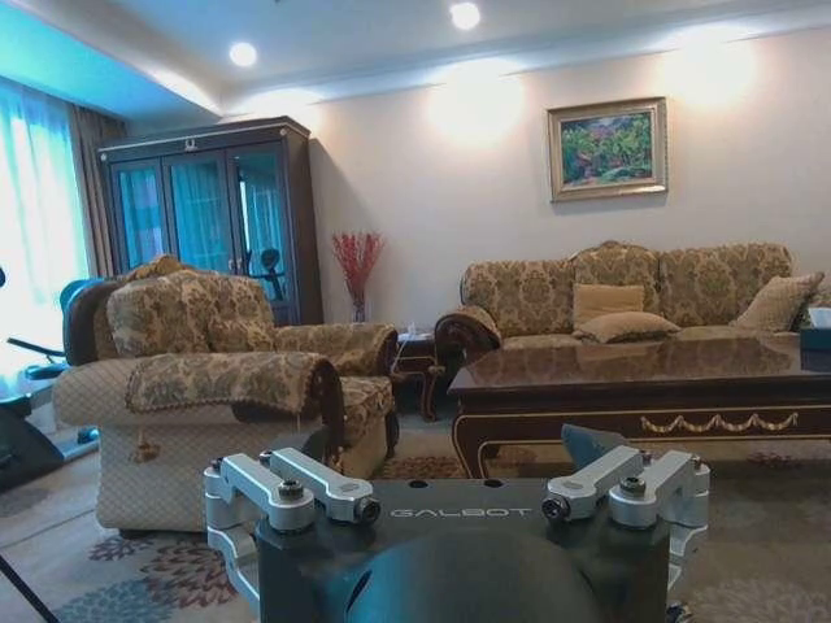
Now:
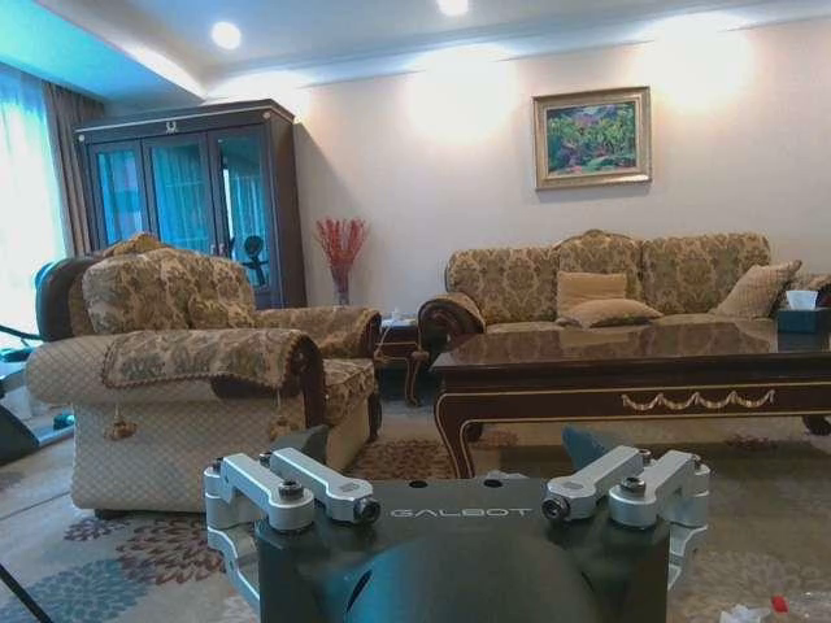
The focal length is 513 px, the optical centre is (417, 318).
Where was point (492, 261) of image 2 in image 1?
[508, 274]
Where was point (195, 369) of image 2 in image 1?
[216, 394]
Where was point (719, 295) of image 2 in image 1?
[739, 307]
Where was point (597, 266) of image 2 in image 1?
[614, 278]
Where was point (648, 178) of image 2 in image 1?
[665, 188]
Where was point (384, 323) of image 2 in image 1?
[401, 338]
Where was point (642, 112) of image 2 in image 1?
[657, 122]
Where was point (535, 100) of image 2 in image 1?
[549, 112]
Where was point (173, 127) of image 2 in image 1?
[192, 145]
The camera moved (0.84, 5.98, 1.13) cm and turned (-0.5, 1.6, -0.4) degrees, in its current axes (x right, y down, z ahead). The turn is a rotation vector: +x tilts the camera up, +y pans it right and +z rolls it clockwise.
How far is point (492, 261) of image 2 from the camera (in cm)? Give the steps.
In image 1: (508, 274)
Lens distortion: small
Without the rotation = (508, 274) rotated by (0.5, -1.6, 0.4) degrees = (494, 270)
Parallax in y = 270 - 261 = 9 px, too small to triangulate
Depth: about 350.2 cm
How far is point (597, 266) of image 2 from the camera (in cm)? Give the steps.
In image 1: (614, 278)
Lens distortion: small
Without the rotation = (614, 278) rotated by (0.5, -1.6, 0.4) degrees = (598, 275)
Parallax in y = 275 - 266 = 9 px, too small to triangulate
Depth: about 338.5 cm
